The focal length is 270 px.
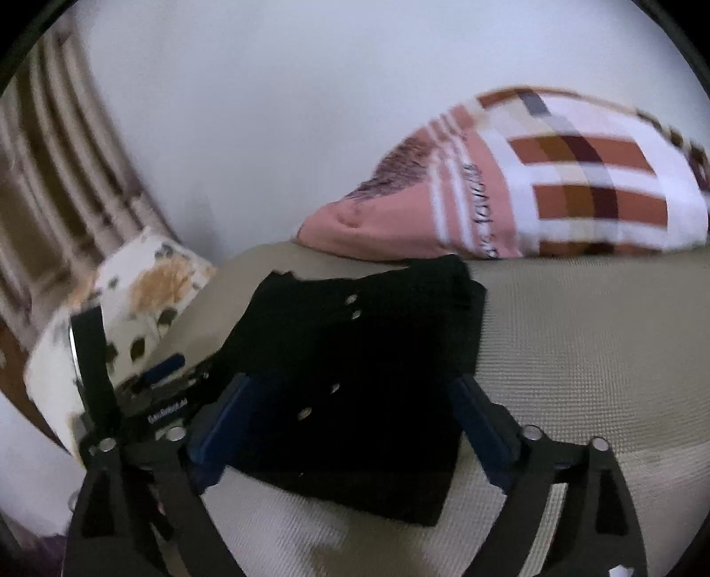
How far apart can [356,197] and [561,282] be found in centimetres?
27.6

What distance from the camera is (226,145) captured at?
1.635 feet

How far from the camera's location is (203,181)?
603 millimetres

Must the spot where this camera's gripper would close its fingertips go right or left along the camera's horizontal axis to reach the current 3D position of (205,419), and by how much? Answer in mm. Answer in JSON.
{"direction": "left", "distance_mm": 50}

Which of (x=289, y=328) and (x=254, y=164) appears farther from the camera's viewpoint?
(x=254, y=164)

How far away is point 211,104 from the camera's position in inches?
16.52

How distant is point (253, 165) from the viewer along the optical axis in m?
0.52

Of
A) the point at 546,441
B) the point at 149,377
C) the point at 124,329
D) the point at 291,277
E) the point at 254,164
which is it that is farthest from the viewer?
the point at 254,164

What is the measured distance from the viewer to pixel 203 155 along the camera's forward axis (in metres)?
0.54

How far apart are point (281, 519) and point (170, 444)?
0.458 feet

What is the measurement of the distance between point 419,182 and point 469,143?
0.294ft

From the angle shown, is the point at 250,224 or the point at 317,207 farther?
the point at 250,224

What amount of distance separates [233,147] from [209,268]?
28.4 cm

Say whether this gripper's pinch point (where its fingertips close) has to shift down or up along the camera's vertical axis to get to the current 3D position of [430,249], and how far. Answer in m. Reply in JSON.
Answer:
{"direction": "up", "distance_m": 0.090}

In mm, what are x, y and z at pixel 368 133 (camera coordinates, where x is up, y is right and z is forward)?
(284, 26, 395)

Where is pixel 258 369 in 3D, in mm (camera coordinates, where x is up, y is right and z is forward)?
(-56, -80, 218)

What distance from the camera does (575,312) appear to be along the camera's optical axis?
168 mm

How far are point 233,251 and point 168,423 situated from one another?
0.73 m

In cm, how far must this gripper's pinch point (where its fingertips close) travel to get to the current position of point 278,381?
9.6

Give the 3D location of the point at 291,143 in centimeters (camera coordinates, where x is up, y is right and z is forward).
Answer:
(30.9, -11.9, 45.5)

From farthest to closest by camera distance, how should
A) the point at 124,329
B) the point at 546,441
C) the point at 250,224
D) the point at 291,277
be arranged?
1. the point at 250,224
2. the point at 124,329
3. the point at 291,277
4. the point at 546,441

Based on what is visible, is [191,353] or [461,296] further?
[191,353]

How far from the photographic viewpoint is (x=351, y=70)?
0.31 meters

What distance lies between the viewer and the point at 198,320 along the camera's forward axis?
0.41 m

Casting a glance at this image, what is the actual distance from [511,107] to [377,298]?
0.31 metres

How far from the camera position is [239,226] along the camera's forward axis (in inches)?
26.97

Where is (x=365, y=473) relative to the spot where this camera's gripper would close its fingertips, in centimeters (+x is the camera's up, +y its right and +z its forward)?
(-6.1, 0.6, 0.5)
